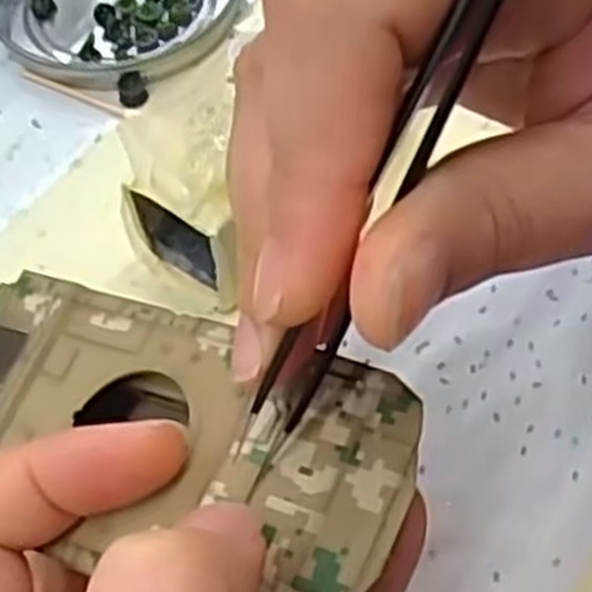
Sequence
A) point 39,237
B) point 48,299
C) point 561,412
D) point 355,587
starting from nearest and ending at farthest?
point 355,587 → point 48,299 → point 561,412 → point 39,237

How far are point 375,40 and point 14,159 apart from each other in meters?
0.20

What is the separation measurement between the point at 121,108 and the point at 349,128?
7.41 inches

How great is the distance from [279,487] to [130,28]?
0.668ft

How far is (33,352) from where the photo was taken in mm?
196

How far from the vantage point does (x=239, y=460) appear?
16.5cm

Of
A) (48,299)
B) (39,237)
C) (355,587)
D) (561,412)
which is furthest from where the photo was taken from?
(39,237)

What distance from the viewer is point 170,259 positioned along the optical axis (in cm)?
26.9

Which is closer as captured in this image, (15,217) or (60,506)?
(60,506)

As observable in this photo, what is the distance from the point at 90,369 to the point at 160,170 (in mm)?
64

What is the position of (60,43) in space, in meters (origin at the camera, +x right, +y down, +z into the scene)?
(-0.073, -0.078, 0.327)

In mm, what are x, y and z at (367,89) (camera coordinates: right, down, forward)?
(9, -25, 126)

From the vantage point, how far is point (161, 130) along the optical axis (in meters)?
0.25

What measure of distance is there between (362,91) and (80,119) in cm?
19.5

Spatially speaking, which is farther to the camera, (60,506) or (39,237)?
(39,237)

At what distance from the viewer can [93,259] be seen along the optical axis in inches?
10.80

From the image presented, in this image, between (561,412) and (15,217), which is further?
(15,217)

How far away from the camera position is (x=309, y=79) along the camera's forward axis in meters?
0.13

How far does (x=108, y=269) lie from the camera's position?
10.70 inches

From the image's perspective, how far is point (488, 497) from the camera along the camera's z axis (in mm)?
222

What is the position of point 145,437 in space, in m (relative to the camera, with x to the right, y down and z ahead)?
(-0.024, 0.023, 0.162)

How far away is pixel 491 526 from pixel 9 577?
10.8 cm

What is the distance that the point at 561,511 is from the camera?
22.0 cm
